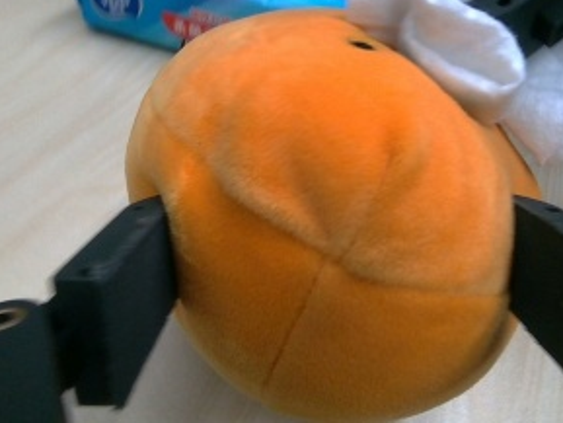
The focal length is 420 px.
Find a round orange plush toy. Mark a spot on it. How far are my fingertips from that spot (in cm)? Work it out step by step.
Where the fingertips would meet: at (336, 217), depth ≈ 11.4 cm
Round orange plush toy: at (332, 180), depth ≈ 7.0 cm
Ahead = object depth - fingertip depth = 7.0 - 11.4 = -4.4 cm
Right of the fingertips ≈ -0.4 cm
Down from the fingertips ≈ -0.9 cm
Straight-line distance = √(ahead² + right² + down²) = √((-4.4)² + (-0.4)² + (-0.9)²) = 4.5 cm
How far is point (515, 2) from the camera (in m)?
0.09
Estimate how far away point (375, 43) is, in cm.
8.4
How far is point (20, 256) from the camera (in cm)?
16.3
